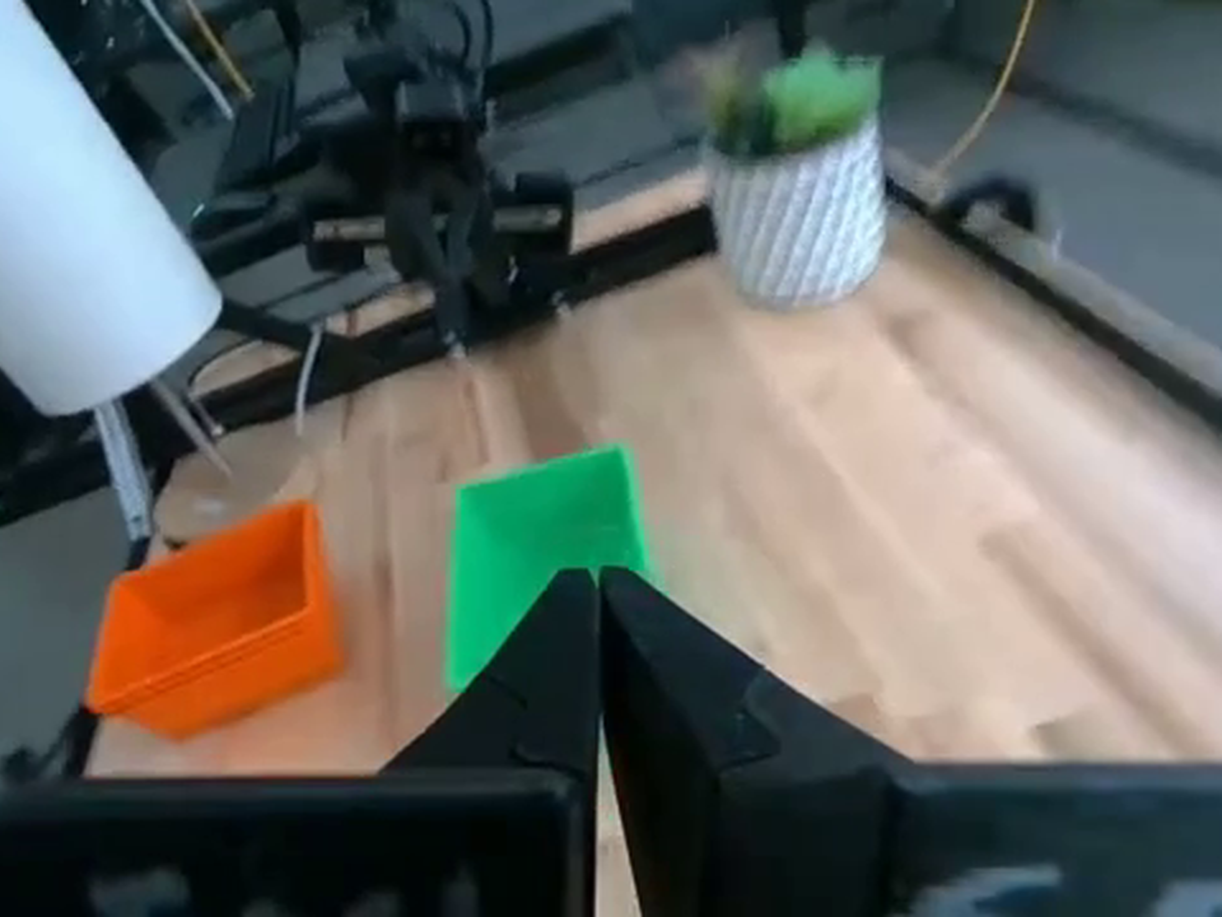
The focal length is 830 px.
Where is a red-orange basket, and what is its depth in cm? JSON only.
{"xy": [220, 615], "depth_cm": 59.6}
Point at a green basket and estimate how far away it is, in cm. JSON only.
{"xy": [548, 518], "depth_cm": 54.0}
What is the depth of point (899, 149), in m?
2.56
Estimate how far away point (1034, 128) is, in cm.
240.2
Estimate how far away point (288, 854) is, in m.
0.04
